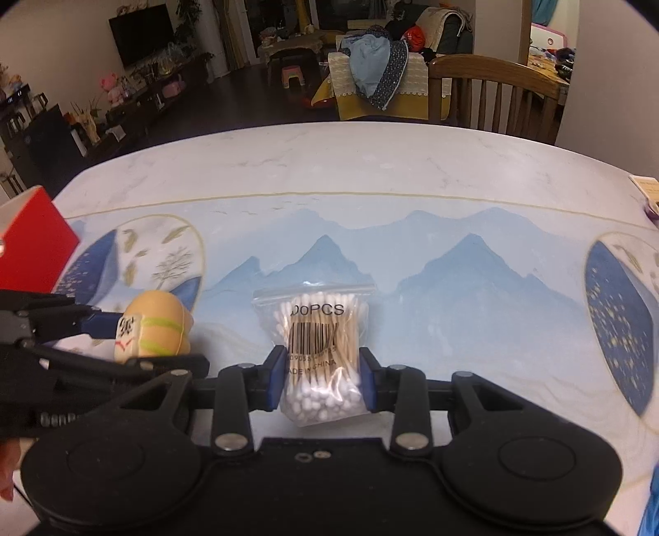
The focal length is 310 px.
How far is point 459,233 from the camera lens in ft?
0.858

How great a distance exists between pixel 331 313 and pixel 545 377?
0.165 m

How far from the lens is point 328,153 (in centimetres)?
36.7

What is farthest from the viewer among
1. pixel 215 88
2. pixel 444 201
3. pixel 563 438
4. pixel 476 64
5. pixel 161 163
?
pixel 215 88

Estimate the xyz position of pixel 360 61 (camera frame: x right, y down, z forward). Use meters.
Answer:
(0.188, -1.139, 1.284)

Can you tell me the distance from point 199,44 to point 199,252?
15.125ft

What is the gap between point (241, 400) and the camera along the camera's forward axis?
2.94 inches

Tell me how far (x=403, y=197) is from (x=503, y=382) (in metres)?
0.202

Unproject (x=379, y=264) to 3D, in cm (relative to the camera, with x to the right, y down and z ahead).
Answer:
(4.6, -1.5, 25.1)

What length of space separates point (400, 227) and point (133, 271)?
0.277m

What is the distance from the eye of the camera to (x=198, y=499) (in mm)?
39

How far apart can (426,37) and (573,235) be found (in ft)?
5.922

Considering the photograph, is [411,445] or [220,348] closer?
[411,445]

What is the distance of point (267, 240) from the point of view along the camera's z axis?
0.283 metres

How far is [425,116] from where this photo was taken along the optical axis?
154.7cm

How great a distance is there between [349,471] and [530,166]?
1.403 ft

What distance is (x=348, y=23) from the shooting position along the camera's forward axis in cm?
311.8

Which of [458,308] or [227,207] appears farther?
[227,207]

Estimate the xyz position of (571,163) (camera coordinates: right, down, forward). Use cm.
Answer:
(37.4, -18.1, 32.5)

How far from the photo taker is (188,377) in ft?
0.283

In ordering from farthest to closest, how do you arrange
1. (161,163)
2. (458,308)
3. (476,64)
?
1. (476,64)
2. (161,163)
3. (458,308)

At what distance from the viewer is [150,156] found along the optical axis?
1.525 feet

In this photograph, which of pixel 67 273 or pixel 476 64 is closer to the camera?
pixel 67 273
